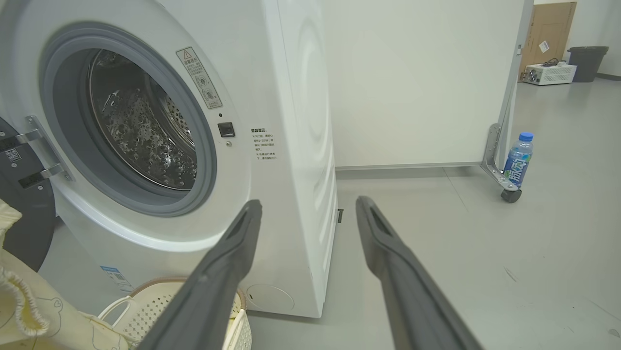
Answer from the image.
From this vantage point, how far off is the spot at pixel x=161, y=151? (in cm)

61.6 centimeters

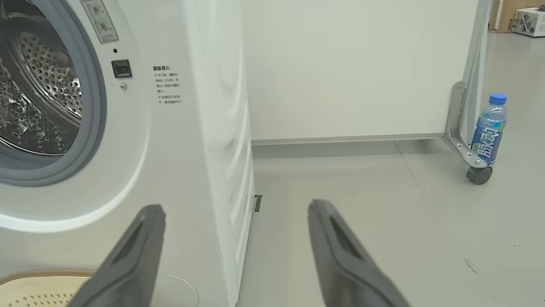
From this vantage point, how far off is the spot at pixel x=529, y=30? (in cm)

247.0 centimeters

